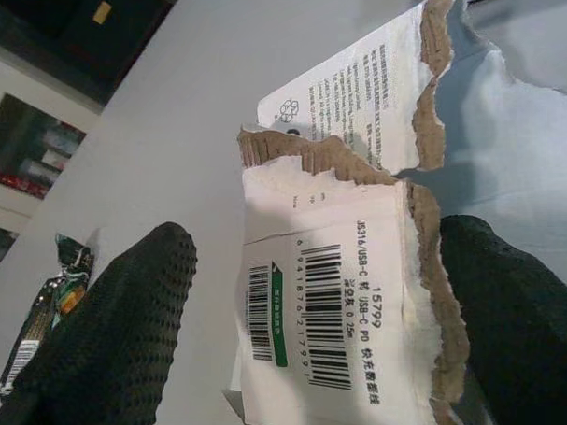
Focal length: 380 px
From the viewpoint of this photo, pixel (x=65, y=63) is 90 cm away.
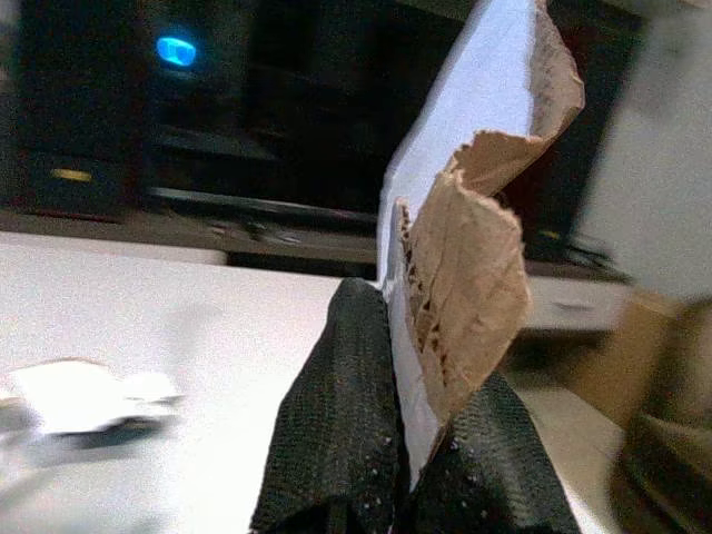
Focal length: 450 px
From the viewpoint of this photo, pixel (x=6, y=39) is 91 cm away.
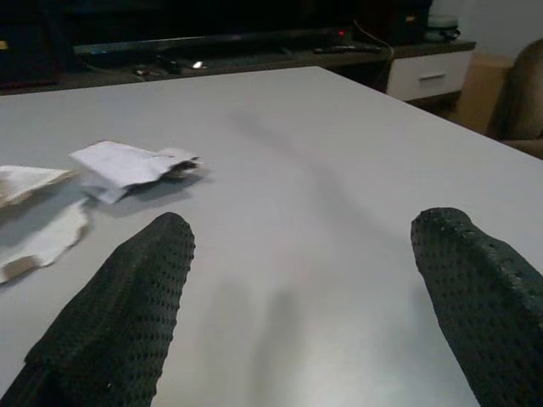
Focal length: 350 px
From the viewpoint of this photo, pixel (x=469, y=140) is 40 cm away.
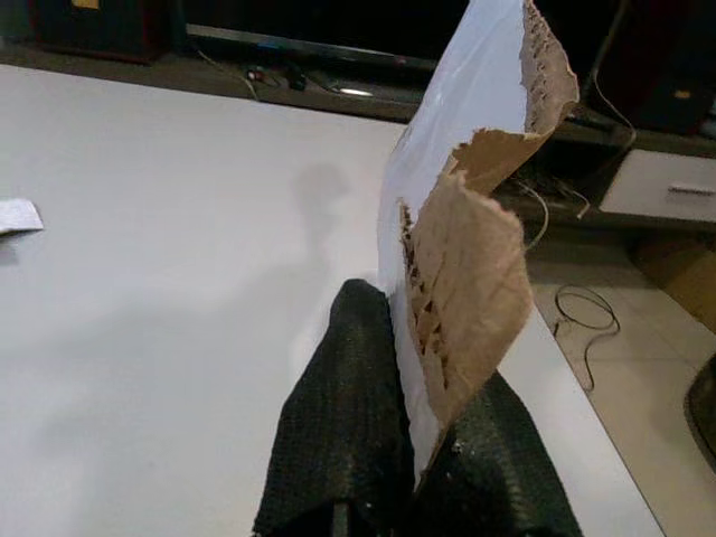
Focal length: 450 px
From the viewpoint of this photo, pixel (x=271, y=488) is 6 cm away.
